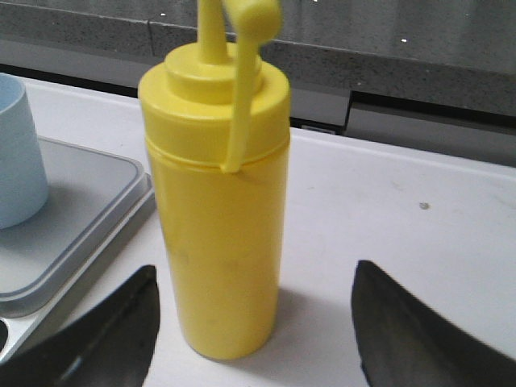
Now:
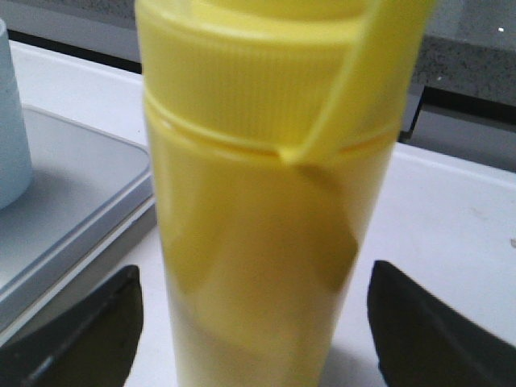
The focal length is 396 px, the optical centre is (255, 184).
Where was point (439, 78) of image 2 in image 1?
[358, 83]
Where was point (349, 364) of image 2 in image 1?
[298, 301]
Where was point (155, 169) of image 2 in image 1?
[155, 180]
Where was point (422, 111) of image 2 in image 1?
[352, 109]
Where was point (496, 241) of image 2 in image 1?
[407, 206]
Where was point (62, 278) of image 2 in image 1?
[83, 265]
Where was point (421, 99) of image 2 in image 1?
[350, 99]
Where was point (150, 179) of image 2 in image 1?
[138, 185]
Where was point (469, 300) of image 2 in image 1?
[385, 250]
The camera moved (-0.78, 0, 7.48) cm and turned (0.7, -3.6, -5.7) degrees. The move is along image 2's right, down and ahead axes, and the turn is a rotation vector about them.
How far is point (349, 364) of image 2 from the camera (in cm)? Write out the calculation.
In image 1: (298, 301)
Lens distortion: small
Without the rotation = (298, 301) rotated by (-0.7, 3.6, 5.7) degrees = (311, 312)
Parallax in y = 312 − 364 = -52 px
Pixels from centre = 312 − 184 = 128 px
Depth = (focal length × move down − pixels from centre × move ahead) ÷ parallax = (396 × 0 − 128 × 7.48) ÷ (-52) = (0 − 957.44) ÷ (-52) = -957.44 ÷ (-52) = 18.4 cm
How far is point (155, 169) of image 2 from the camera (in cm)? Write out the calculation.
In image 1: (155, 180)
Lens distortion: small
Without the rotation = (155, 180) rotated by (-0.7, 3.6, 5.7) degrees = (182, 176)
Parallax in x = 182 − 155 = 27 px
Pixels from centre = 182 − 255 = -73 px
Depth = (focal length × move right − pixels from centre × move ahead) ÷ parallax = (396 × (-0.78) − (-73) × 7.48) ÷ 27 = (-308.88 − (-546.04)) ÷ 27 = 237.16 ÷ 27 = 8.8 cm
